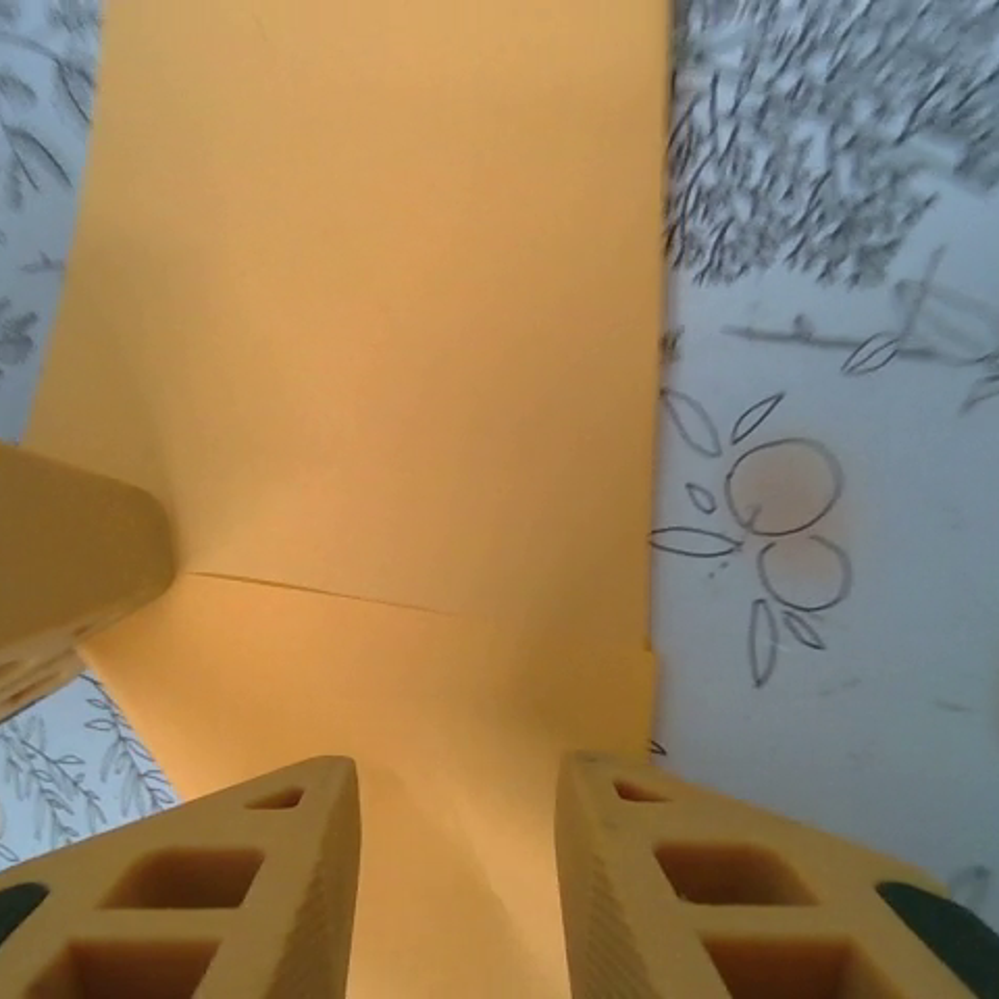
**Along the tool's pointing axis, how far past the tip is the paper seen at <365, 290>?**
2.1 inches.

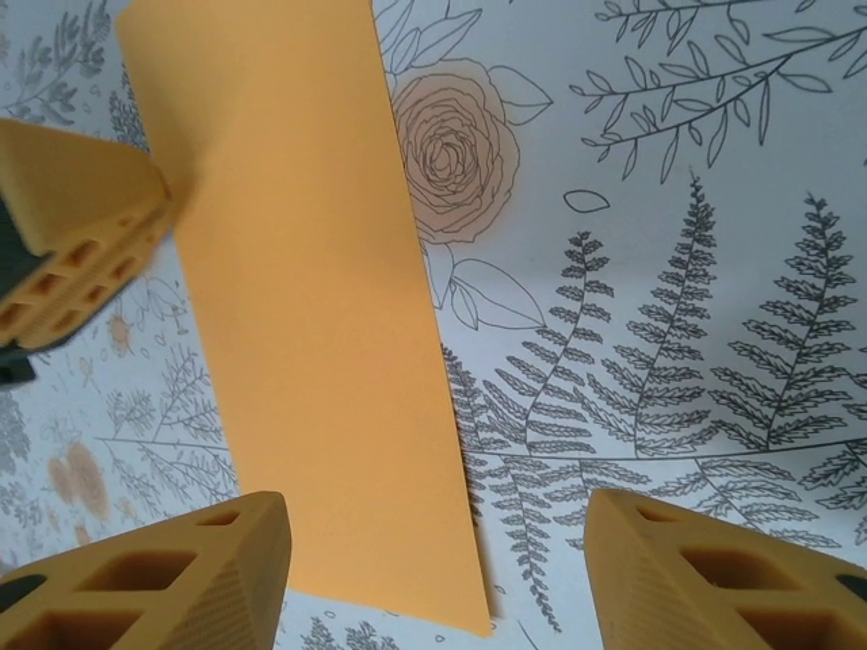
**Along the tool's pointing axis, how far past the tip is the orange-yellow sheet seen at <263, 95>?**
3.7 inches.

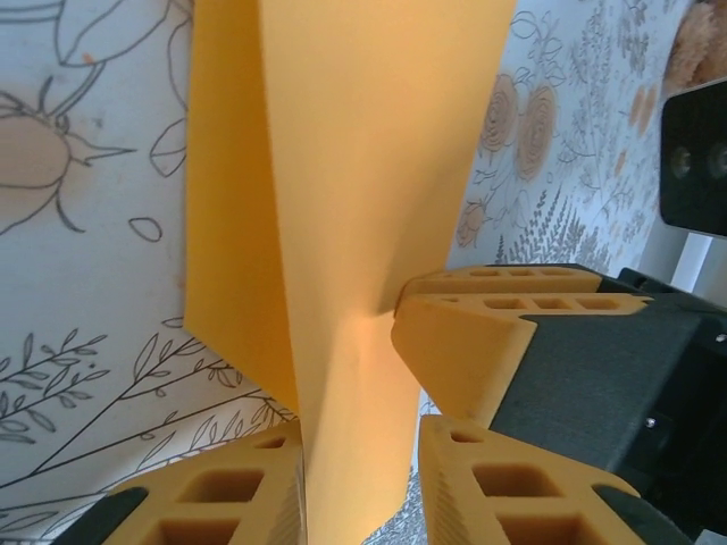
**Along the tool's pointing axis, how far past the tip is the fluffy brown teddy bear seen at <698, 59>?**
11.8 inches.

